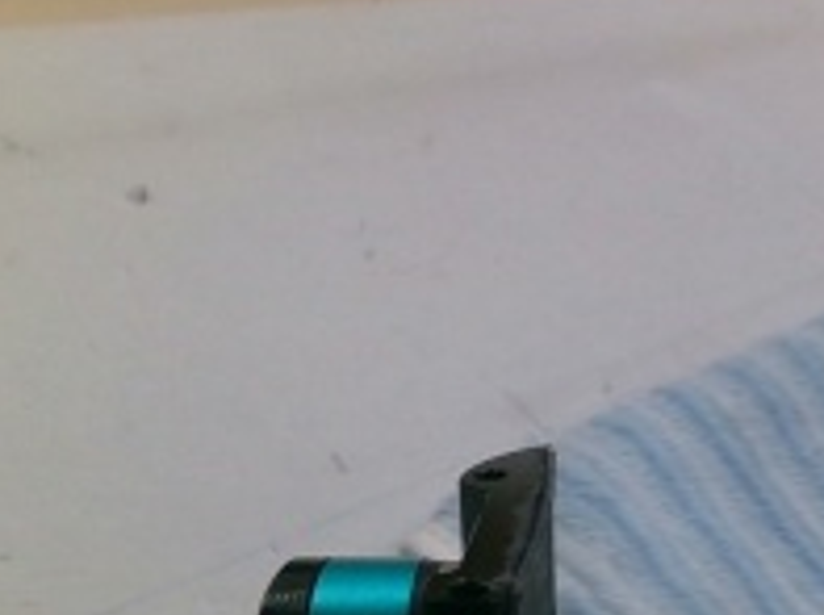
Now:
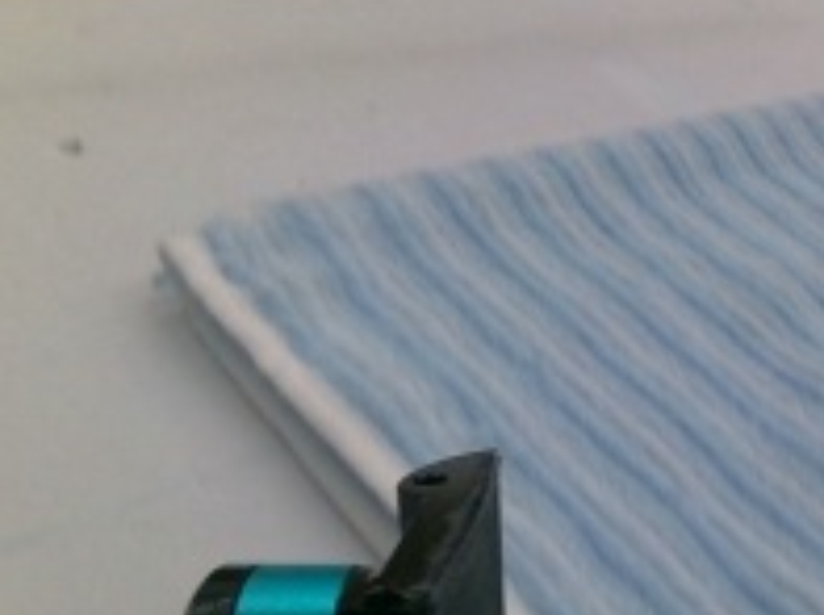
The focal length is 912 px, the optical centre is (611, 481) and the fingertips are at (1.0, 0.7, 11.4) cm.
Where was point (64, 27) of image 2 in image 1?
[129, 67]
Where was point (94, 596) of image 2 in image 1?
out of view
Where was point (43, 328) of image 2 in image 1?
[118, 393]
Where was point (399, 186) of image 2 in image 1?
[461, 229]
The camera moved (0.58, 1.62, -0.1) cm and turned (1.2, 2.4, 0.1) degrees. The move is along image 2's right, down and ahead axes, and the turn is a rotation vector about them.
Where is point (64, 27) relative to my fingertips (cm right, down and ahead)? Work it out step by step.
Same point in image 1: (129, 67)
Lens distortion: small
Without the rotation = (129, 67) rotated by (-1.2, -2.4, -0.1) degrees = (83, 81)
Shift in y = 81 - 27 = 54 px
Pixels from centre = 81 - 481 = -400 px
Depth = (focal length * move down - pixels from centre * move ahead) / shift = (912 * 1.62 - (-400) * (-0.1)) / 54 = (1477.44 - 40) / 54 = 1437.44 / 54 = 26.6 cm
Right of the camera ~ -16.1 cm
Down from the camera ~ -13.4 cm
Offset = (right, down, depth) - fingertips = (-16.1, -13.4, 26.6) - (1.0, 0.7, 11.4) = (-17.1, -14.1, 15.2) cm
Would the fingertips close on that exact spot? no
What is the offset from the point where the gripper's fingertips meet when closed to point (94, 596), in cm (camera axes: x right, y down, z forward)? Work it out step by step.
Same point in image 1: out of view, so can't triangulate
Depth by eye ~ 14.5 cm
Right of the camera = (x - centre x) * depth / focal length = (94 - 611) * 14.5 / 912 = -8.2 cm
Down from the camera = (y - centre y) * depth / focal length = (596 - 481) * 14.5 / 912 = 1.8 cm
Offset = (right, down, depth) - fingertips = (-8.2, 1.8, 14.5) - (1.0, 0.7, 11.4) = (-9.2, 1.1, 3.1) cm
Would the fingertips close on that exact spot? no
